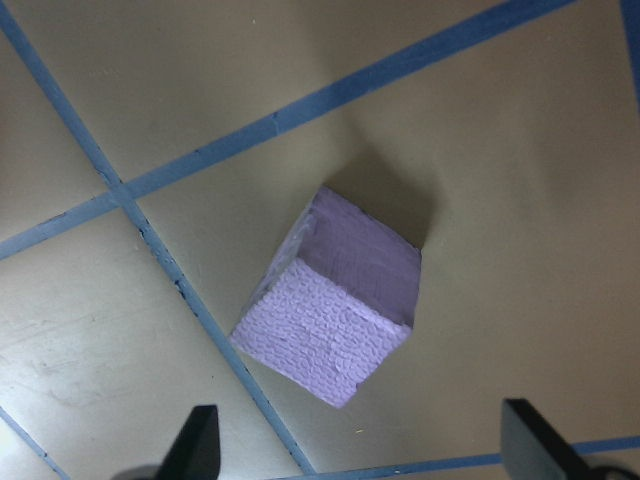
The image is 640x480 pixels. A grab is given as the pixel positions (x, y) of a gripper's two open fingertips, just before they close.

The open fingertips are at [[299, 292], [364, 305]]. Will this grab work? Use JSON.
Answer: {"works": false, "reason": "too_narrow"}

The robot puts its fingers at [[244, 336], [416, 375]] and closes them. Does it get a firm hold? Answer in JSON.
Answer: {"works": false, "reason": "slips"}

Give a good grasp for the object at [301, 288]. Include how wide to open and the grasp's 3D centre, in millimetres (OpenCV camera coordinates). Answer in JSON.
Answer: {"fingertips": [[241, 271], [427, 317]], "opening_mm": 85, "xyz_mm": [4, 24, 205]}

